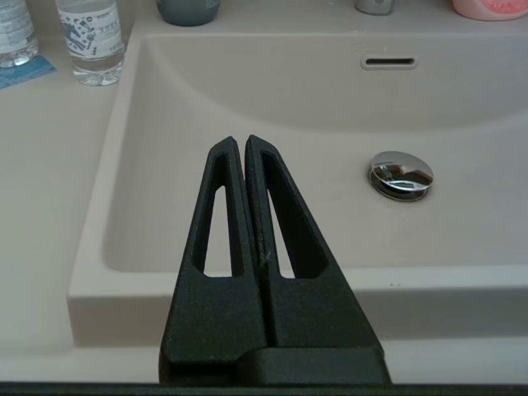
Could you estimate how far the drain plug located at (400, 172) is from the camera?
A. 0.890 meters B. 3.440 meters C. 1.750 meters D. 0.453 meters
D. 0.453 meters

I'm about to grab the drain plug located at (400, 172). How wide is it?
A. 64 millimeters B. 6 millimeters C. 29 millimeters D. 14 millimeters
A. 64 millimeters

